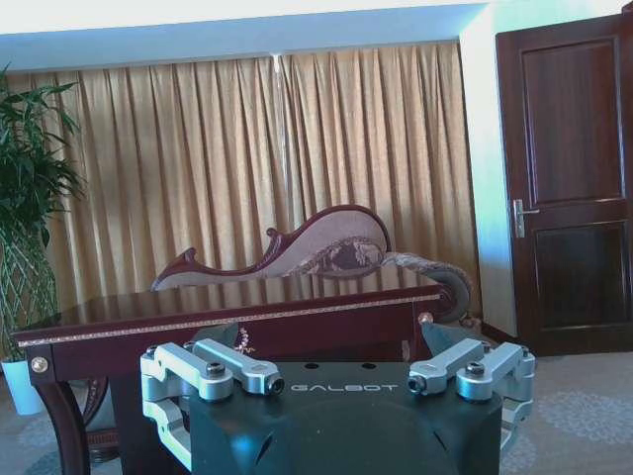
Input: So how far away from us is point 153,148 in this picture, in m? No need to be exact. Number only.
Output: 3.1
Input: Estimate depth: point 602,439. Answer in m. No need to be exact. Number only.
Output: 1.6
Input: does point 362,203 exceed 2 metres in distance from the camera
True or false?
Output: True
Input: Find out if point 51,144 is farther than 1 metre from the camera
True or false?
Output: True
